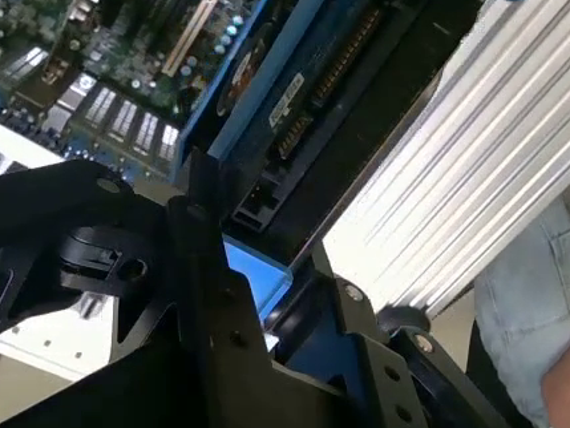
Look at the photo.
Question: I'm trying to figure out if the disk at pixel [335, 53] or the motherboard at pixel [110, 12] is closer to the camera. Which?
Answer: the disk

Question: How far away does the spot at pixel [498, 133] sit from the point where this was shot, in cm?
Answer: 53.0 cm

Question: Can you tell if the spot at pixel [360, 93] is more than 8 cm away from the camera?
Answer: yes

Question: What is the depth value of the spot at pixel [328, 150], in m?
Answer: 0.122 m

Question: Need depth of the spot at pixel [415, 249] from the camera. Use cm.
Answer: 58.6 cm

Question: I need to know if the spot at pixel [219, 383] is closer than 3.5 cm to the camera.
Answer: no

